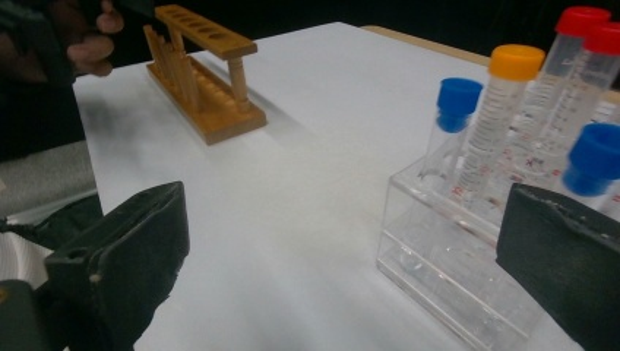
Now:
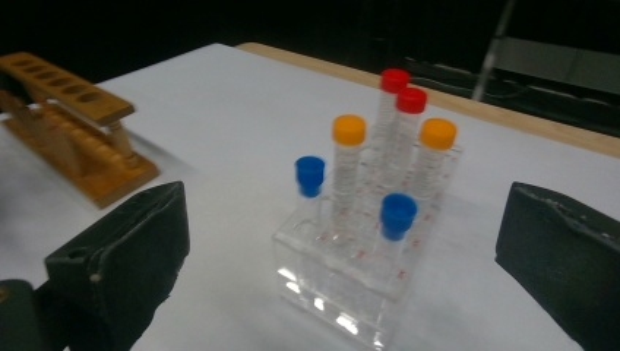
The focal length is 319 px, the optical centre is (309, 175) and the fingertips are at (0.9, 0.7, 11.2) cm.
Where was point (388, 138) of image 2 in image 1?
[550, 102]
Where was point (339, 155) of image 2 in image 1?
[490, 102]
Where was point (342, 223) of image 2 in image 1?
[479, 182]
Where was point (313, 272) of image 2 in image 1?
[433, 233]
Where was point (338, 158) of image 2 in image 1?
[486, 107]
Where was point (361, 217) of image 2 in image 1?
[507, 180]
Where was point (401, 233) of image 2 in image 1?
[604, 183]
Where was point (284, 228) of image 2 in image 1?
[406, 172]
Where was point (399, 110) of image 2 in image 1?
[588, 52]
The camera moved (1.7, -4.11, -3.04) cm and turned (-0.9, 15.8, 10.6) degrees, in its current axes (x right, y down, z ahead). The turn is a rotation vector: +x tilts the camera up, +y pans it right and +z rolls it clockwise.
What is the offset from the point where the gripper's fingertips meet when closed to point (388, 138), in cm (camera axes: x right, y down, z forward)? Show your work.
In image 1: (550, 102)
Lens distortion: small
Corrected for the turn = (550, 102) rotated by (0.9, -15.8, -10.6) degrees = (420, 77)
Disparity in y = 77 − 138 = -61 px
Pixels from centre = 77 − 175 = -98 px
Depth = (focal length × move down − pixels from centre × move ahead) / disparity = (319 × (-4.11) − (-98) × (-3.04)) / (-61) = (-1311.09 − 297.92) / (-61) = -1609.01 / (-61) = 26.4 cm
Right of the camera = (x − centre x) × depth / focal length = (388 − 309) × 26.4 / 319 = 6.5 cm
Down from the camera = (y − centre y) × depth / focal length = (138 − 175) × 26.4 / 319 = -3.1 cm
Offset = (right, down, depth) − fingertips = (6.5, -3.1, 26.4) − (0.9, 0.7, 11.2) = (5.6, -3.8, 15.2) cm
Would closing now pinch that exact spot? no
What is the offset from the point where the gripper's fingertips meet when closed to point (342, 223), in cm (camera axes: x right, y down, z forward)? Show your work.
In image 1: (479, 182)
Lens distortion: small
Corrected for the turn = (479, 182) rotated by (0.9, -15.8, -10.6) degrees = (377, 156)
Disparity in y = 156 − 223 = -67 px
Pixels from centre = 156 − 175 = -19 px
Depth = (focal length × move down − pixels from centre × move ahead) / disparity = (319 × (-4.11) − (-19) × (-3.04)) / (-67) = (-1311.09 − 57.76) / (-67) = -1368.85 / (-67) = 20.4 cm
Right of the camera = (x − centre x) × depth / focal length = (342 − 309) × 20.4 / 319 = 2.1 cm
Down from the camera = (y − centre y) × depth / focal length = (223 − 175) × 20.4 / 319 = 3.1 cm
Offset = (right, down, depth) − fingertips = (2.1, 3.1, 20.4) − (0.9, 0.7, 11.2) = (1.2, 2.4, 9.2) cm
Would closing now pinch that exact spot? no
